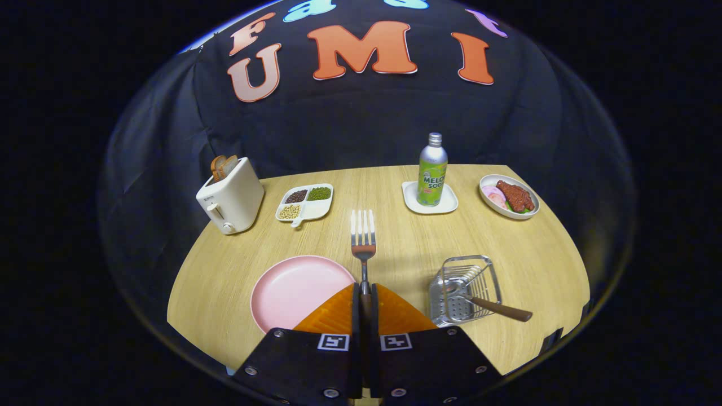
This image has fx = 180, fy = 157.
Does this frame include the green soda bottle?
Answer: yep
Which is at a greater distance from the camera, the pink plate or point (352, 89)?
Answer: point (352, 89)
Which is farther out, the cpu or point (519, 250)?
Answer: cpu not found
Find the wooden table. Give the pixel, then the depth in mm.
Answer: (394, 237), 378 millimeters
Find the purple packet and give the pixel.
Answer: not found
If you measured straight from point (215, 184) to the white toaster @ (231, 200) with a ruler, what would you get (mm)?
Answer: 77
